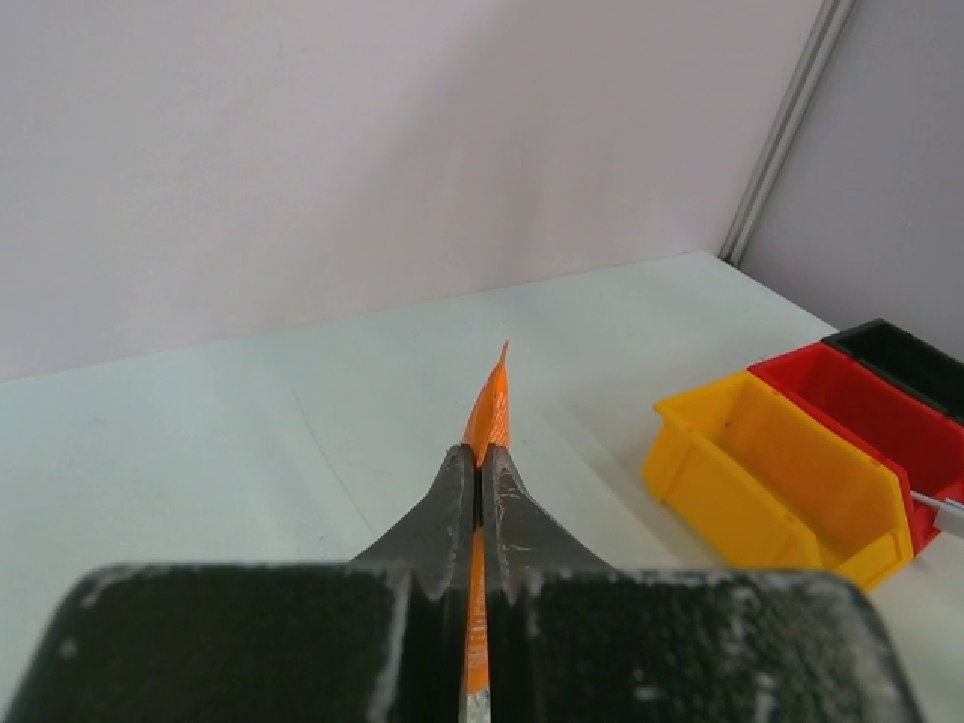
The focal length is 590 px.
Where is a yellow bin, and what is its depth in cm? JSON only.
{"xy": [728, 425], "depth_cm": 53.0}
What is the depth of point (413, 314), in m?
0.64
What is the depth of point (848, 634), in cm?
3.2
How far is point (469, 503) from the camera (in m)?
0.10
